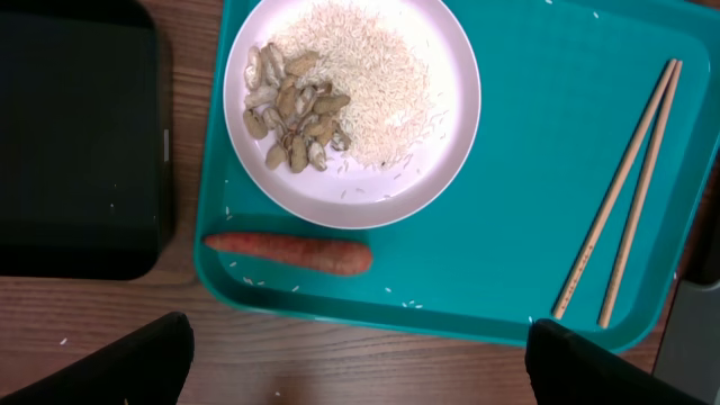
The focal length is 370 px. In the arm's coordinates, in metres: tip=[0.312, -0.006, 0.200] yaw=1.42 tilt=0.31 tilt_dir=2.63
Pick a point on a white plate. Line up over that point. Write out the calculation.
White plate: at (361, 198)
Spot straight below the gripper: (332, 204)
Gap right in the image ≈ 0.024 m
Gap up in the image ≈ 0.005 m
Image right, in the arm's axes = (cos(yaw), sin(yaw)) = (cos(1.42), sin(1.42)) = (0.150, 0.989)
Image up, in the arm's axes = (-sin(yaw), cos(yaw)) = (-0.989, 0.150)
Move = gap right × image right + gap up × image up = 0.024 × (0.150, 0.989) + 0.005 × (-0.989, 0.150) = (-0.001, 0.024) m
Goal = tip + move = (0.312, -0.006) + (-0.001, 0.024) = (0.311, 0.018) m
Length of the move = √((-0.001)² + 0.024²) = 0.024 m
Already lined up (within 0.02 m)? 0.024 ≥ 0.02, so no
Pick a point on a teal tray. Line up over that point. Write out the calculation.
Teal tray: at (474, 259)
Spot straight below the gripper: (332, 204)
Gap right in the image ≈ 0.123 m
Gap up in the image ≈ -0.050 m
Image right, in the arm's axes = (cos(yaw), sin(yaw)) = (cos(1.42), sin(1.42)) = (0.150, 0.989)
Image up, in the arm's axes = (-sin(yaw), cos(yaw)) = (-0.989, 0.150)
Move = gap right × image right + gap up × image up = 0.123 × (0.150, 0.989) + (-0.050) × (-0.989, 0.150) = (0.068, 0.114) m
Goal = tip + move = (0.312, -0.006) + (0.068, 0.114) = (0.380, 0.108) m
Length of the move = √(0.068² + 0.114²) = 0.133 m
Already lined up (within 0.02 m)? 0.133 ≥ 0.02, so no
